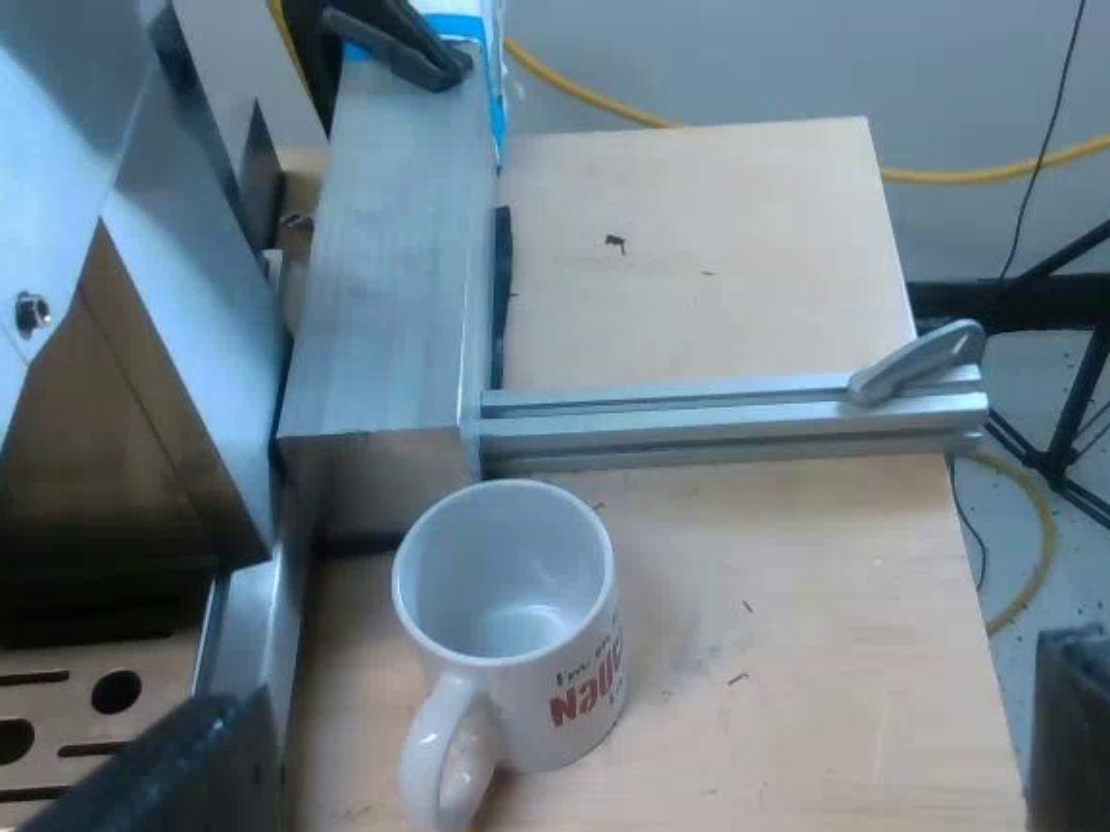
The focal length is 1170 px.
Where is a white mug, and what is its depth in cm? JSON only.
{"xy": [511, 596], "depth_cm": 48.7}
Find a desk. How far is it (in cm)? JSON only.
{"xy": [761, 250], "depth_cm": 66.0}
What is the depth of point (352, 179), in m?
0.595
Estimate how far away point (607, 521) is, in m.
0.552
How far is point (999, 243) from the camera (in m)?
1.471
